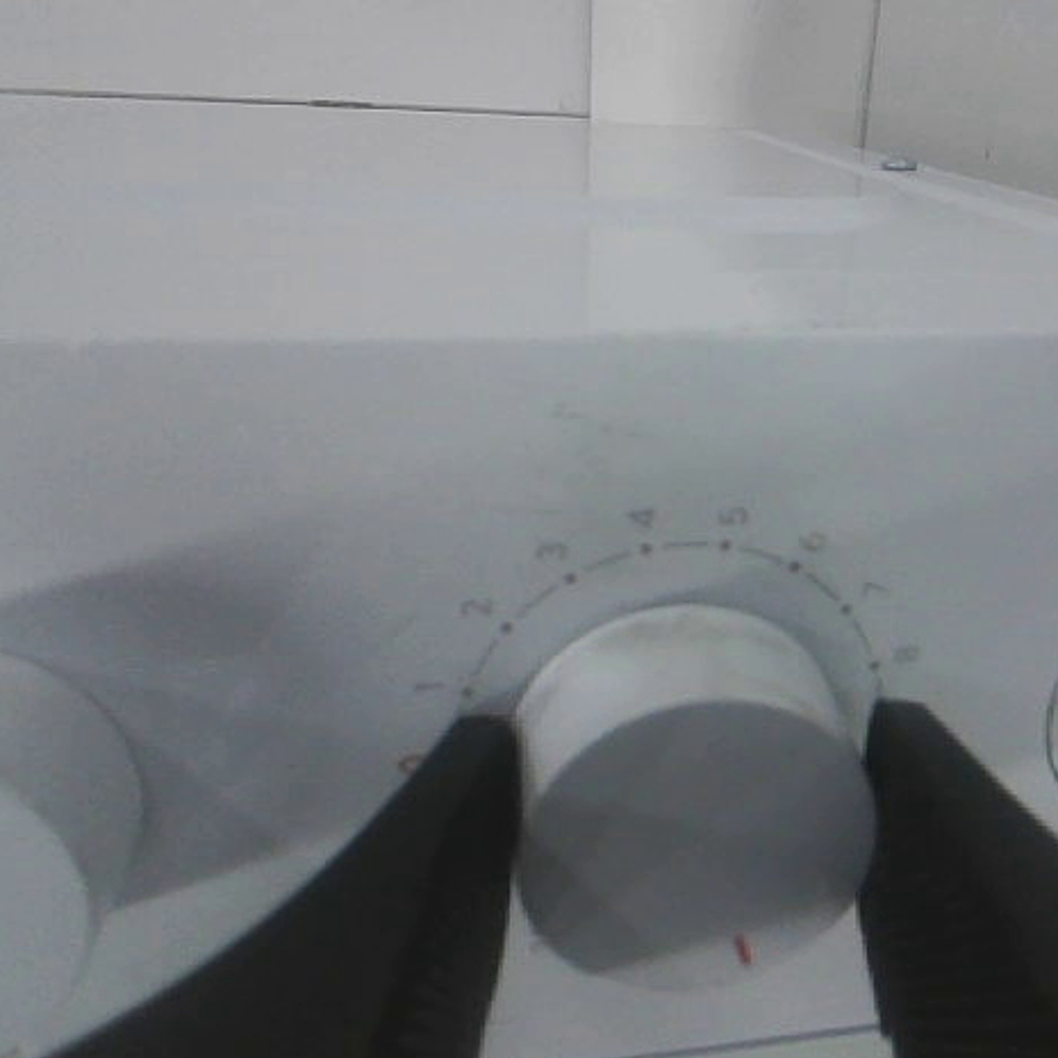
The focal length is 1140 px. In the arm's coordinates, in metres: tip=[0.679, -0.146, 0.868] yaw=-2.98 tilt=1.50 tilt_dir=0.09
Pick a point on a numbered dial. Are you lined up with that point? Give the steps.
Numbered dial: at (683, 854)
Where the gripper would land if lowered vertically: (674, 801)
Offset right in the picture ≈ 0.012 m
Offset up in the picture ≈ 0.002 m
Picture right, in the arm's axes = (cos(yaw), sin(yaw)) = (cos(-2.98), sin(-2.98)) = (-0.987, -0.161)
Picture up, in the arm's axes = (-sin(yaw), cos(yaw)) = (0.161, -0.987)
Move = offset right × picture right + offset up × picture up = 0.012 × (-0.987, -0.161) + 0.002 × (0.161, -0.987) = (-0.012, -0.004) m
New position = tip + move = (0.679, -0.146) + (-0.012, -0.004) = (0.667, -0.150) m
Distance to move = √((-0.012)² + (-0.004)²) = 0.013 m
Lined up (within 0.02 m)? 0.013 < 0.02, so yes
